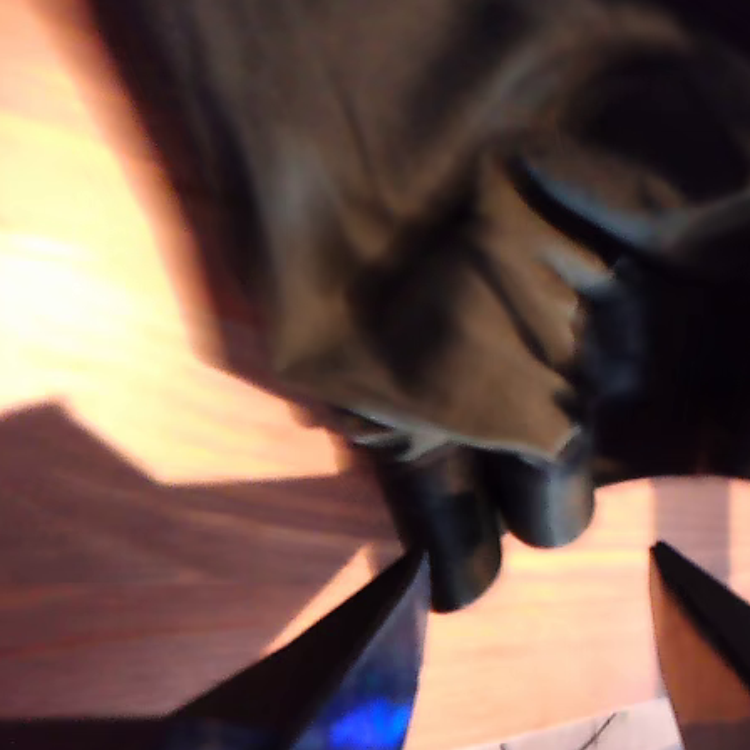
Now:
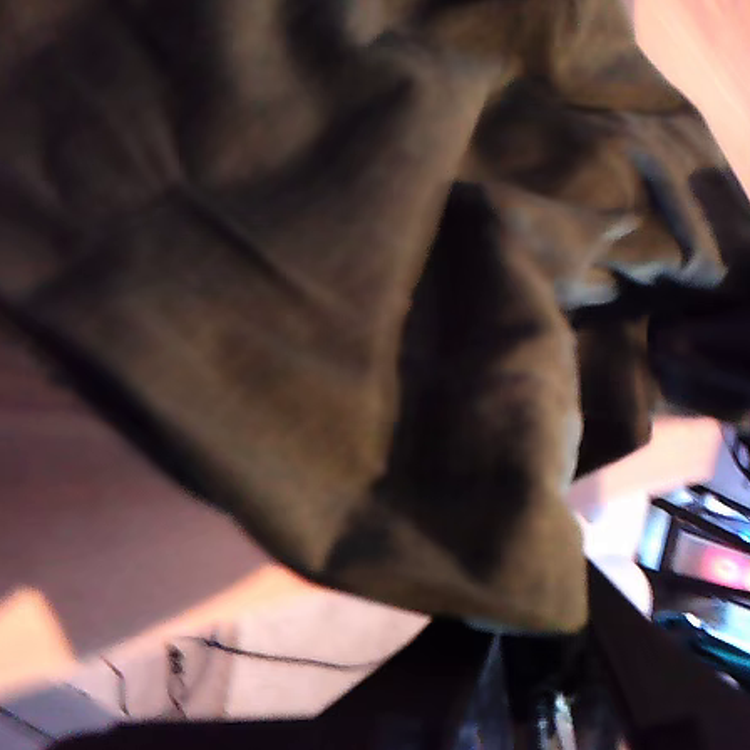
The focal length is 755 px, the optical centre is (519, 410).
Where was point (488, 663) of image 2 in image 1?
on the gripper
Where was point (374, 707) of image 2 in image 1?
on the gripper
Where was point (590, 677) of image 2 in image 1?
on the gripper
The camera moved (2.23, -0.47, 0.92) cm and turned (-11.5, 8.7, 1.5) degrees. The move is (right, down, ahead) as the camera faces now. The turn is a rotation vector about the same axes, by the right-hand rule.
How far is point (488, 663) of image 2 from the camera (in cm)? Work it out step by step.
Same point in image 1: it moves with the camera, so can't triangulate
Depth ≈ 9.3 cm
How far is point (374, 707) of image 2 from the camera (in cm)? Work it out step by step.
Same point in image 1: it moves with the camera, so can't triangulate
Depth ≈ 8.1 cm
